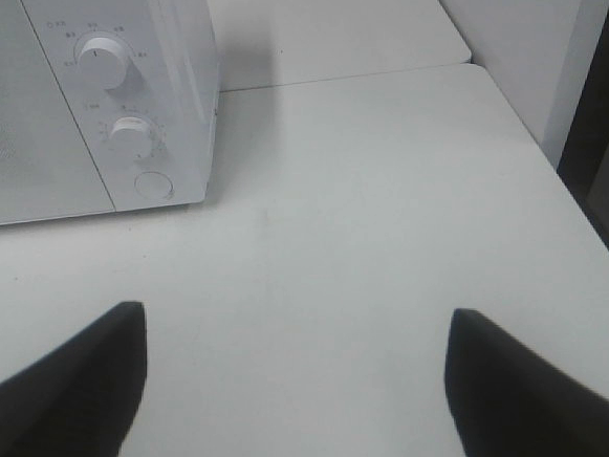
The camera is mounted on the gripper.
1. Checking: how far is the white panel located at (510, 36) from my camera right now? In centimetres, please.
From the lens, the white panel located at (510, 36) is about 61.3cm away.
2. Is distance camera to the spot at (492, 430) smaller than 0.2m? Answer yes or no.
yes
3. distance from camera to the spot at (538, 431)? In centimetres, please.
The depth of the spot at (538, 431) is 8.6cm.
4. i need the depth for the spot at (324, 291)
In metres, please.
The depth of the spot at (324, 291) is 0.467m.
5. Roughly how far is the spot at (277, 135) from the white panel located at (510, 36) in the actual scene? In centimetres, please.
Measured point to point, the spot at (277, 135) and the white panel located at (510, 36) are 29.8cm apart.
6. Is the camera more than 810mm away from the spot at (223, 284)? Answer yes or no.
no
